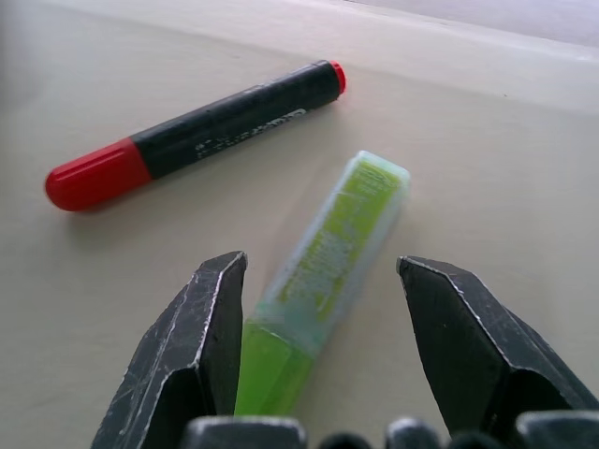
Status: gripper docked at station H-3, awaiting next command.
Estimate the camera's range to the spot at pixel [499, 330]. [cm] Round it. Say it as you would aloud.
six centimetres
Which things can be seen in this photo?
A black marker with red ends, a green and translucent stick-shaped item with a label, and two dark gripper fingers are on or above a pale surface.
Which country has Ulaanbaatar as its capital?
Ulaanbaatar is the capital of Mongolia.
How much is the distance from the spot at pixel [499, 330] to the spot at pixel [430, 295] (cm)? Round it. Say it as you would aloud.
two centimetres
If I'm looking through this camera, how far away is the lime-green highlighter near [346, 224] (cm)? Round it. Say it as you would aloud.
thirteen centimetres
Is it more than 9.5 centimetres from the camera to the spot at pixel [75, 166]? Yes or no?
yes
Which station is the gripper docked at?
Station H-3
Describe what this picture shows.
A dark two-fingered gripper is poised over a pale surface where a green and translucent item lies near a black and red marker.
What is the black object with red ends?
A marker pen
